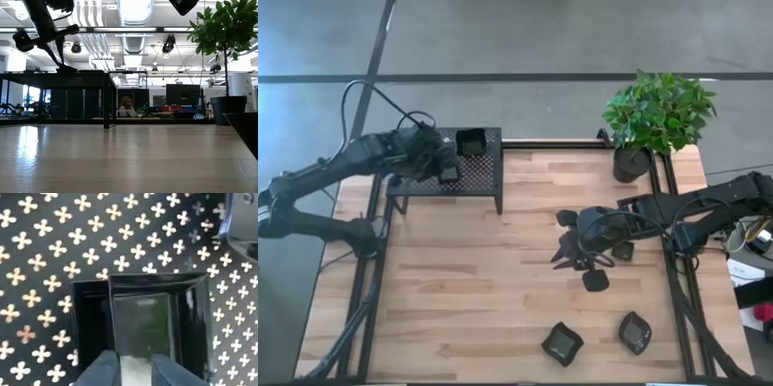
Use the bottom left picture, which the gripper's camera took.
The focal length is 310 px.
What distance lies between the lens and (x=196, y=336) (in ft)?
0.498

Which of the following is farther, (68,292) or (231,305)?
(231,305)

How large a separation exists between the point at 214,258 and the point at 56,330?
0.097 metres

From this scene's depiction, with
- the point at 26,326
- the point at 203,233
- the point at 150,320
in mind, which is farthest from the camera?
the point at 203,233

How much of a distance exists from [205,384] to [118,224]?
0.314 ft

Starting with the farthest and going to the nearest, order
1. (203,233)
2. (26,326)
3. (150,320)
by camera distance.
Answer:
(203,233) → (150,320) → (26,326)

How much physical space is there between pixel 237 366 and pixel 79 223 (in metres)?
0.121

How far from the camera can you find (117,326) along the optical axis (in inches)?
5.65

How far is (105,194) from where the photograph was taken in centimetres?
15.1

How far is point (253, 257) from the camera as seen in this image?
183 millimetres

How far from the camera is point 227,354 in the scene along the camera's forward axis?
0.179 m

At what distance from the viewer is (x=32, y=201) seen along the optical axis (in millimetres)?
135

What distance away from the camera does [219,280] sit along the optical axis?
17.9 centimetres

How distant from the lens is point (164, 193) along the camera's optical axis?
0.542 ft

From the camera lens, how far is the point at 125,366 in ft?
0.473

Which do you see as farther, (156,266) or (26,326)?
(156,266)

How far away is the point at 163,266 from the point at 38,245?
0.211 ft

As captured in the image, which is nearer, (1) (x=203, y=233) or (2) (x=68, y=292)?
(2) (x=68, y=292)

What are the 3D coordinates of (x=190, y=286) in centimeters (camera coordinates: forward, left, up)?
(15.2, -3.0, 0.1)

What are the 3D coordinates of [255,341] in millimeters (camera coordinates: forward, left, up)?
(189, -76, -32)

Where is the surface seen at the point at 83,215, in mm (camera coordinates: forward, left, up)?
(145, 22, 34)

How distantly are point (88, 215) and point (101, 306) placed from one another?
44mm
